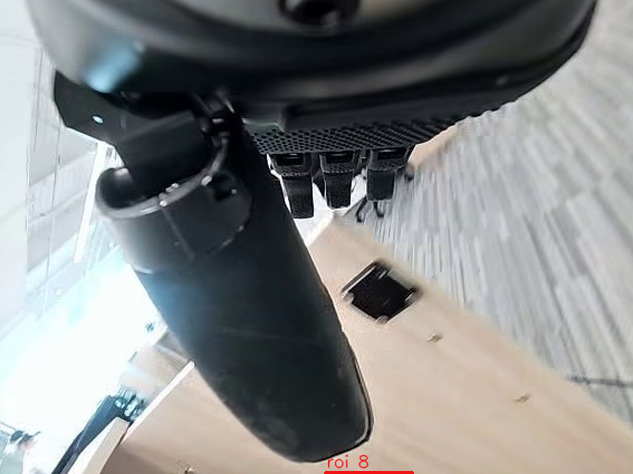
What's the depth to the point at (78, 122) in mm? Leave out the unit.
61
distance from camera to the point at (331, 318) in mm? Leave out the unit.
76
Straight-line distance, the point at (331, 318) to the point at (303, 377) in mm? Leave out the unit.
14
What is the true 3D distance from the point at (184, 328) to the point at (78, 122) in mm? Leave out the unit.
44
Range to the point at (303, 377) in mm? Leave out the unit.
73
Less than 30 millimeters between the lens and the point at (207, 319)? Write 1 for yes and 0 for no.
0
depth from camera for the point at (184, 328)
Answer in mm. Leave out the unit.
65
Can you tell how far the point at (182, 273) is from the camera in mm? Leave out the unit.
60
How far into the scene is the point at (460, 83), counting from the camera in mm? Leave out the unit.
57
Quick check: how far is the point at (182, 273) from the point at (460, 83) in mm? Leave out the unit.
58
